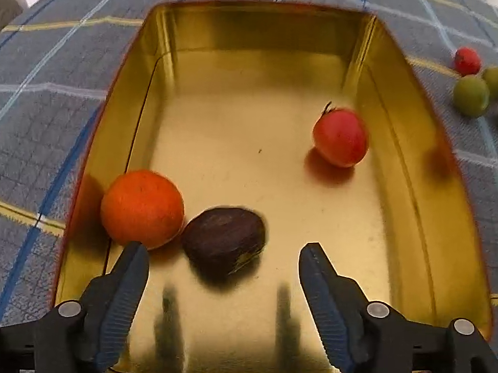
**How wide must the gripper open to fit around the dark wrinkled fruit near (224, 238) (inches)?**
~1.5 inches

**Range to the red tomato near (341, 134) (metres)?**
~0.165 metres

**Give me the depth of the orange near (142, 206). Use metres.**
~0.134 metres

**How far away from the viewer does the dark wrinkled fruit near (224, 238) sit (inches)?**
~5.3 inches

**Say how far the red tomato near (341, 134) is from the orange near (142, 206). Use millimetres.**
~112 millimetres

